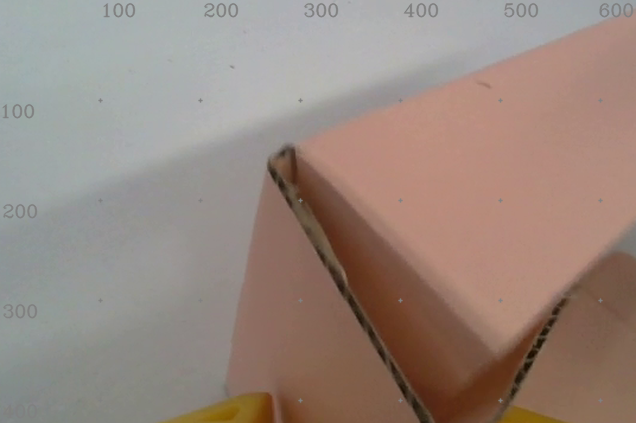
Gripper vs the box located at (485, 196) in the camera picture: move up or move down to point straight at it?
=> It has to go up to point at the box located at (485, 196).
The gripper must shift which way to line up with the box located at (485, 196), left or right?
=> Right for the box located at (485, 196).
